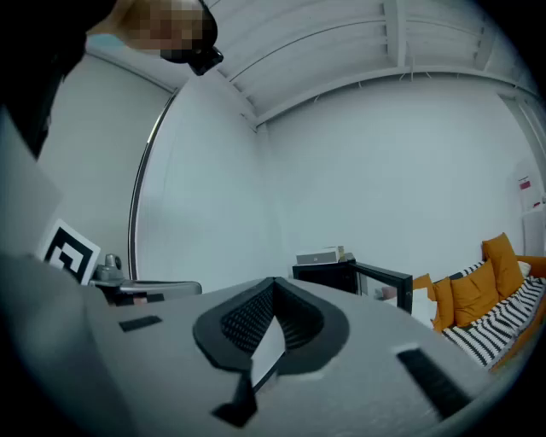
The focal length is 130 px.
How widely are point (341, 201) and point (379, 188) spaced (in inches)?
12.86

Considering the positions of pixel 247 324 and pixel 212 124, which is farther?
pixel 212 124

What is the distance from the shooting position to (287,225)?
3.813 ft

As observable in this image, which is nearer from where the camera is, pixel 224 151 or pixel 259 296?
pixel 259 296

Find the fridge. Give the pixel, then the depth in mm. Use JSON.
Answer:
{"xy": [329, 267], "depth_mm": 650}

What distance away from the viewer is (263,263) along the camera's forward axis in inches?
40.53

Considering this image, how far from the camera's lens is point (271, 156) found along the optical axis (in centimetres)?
138.1

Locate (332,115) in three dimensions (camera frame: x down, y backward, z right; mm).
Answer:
(-1085, -1109, 621)

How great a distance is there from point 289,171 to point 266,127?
80.3 centimetres

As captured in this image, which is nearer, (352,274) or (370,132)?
(352,274)

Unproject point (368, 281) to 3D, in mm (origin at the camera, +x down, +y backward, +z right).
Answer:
(278, -444, 399)

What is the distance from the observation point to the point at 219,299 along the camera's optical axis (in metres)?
0.069

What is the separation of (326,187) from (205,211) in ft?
3.117

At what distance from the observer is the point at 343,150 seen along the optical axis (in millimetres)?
1020

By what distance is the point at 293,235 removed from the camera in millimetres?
1125

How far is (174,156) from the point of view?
1.850 ft

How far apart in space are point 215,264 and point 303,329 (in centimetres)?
71.4

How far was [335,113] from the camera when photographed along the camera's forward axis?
1.092 metres
